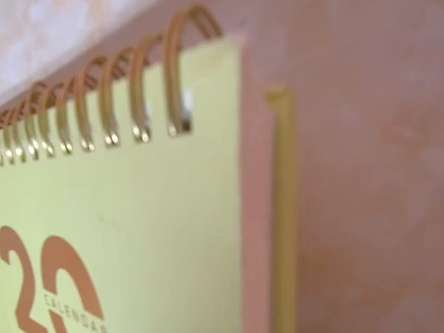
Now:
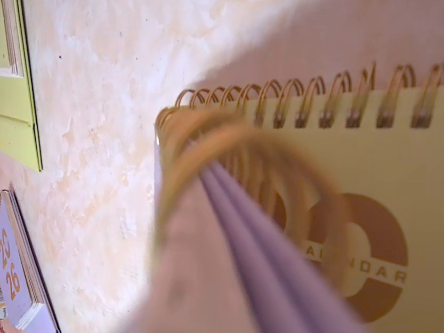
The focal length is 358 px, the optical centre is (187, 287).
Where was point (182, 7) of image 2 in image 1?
out of view
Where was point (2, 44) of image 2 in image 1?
out of view
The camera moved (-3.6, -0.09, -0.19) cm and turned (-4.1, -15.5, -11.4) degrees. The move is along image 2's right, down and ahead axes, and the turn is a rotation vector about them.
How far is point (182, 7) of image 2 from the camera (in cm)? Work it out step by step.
Match in image 1: out of view, so can't triangulate
Depth ≈ 15.4 cm
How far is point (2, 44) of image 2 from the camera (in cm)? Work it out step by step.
Match in image 1: out of view, so can't triangulate
Depth ≈ 29.5 cm
